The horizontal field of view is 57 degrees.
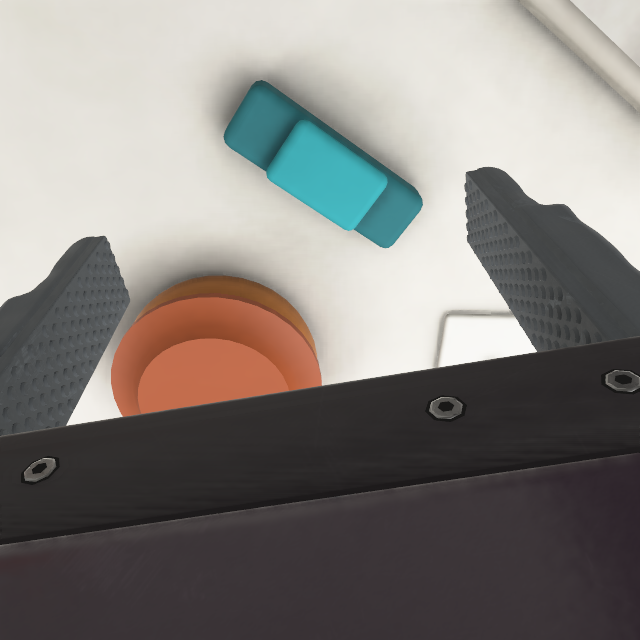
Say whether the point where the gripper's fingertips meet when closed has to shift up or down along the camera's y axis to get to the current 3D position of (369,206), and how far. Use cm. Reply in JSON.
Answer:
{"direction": "up", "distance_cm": 3.4}

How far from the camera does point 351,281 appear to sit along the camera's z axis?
0.36 m

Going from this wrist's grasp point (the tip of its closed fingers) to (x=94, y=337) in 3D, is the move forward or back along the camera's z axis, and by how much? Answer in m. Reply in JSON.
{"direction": "back", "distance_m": 0.023}

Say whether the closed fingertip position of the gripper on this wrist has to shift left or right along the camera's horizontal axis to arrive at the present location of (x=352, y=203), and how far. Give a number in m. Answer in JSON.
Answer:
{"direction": "right", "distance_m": 0.026}

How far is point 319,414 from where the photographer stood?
7.2cm

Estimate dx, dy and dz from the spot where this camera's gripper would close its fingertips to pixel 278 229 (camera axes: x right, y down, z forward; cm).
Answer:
(-1.5, -2.8, 16.3)

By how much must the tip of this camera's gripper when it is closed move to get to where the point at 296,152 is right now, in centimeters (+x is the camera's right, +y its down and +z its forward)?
(-0.2, -5.7, 10.5)

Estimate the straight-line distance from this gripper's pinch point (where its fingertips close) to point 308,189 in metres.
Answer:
0.12

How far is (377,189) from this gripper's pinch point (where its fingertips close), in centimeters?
12.9

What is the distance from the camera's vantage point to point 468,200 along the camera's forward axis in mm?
173

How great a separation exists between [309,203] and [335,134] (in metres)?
0.04

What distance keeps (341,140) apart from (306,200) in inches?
1.41

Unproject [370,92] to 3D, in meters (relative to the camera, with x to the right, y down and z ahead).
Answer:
(0.027, -0.121, 0.310)

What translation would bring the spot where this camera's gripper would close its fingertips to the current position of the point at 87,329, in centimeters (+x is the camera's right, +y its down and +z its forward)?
(-5.3, 2.8, -2.6)

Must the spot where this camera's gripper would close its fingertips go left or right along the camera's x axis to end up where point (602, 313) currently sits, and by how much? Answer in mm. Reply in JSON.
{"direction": "right", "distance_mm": 58}

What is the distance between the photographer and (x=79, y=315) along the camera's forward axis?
155 mm

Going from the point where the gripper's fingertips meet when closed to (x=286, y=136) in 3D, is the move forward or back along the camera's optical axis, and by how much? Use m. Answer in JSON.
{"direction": "forward", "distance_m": 0.111}

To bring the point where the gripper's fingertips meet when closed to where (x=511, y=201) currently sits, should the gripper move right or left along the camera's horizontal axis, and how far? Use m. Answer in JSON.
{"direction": "right", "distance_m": 0.058}

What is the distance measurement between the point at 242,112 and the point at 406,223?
104mm

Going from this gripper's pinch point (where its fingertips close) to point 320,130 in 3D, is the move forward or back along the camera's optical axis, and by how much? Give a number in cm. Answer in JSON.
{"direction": "forward", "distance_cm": 10.3}
